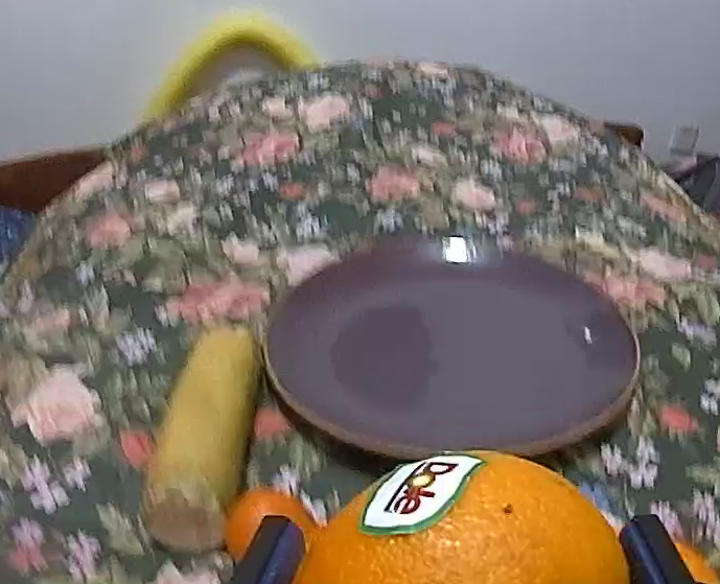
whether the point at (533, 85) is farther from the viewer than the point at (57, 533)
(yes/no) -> yes
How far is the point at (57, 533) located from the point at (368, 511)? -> 18.3 cm
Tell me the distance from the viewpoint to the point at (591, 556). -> 8.9 cm
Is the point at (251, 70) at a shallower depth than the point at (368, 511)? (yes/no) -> no
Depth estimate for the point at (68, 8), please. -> 129.6 cm
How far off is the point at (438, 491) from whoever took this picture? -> 9.9 cm
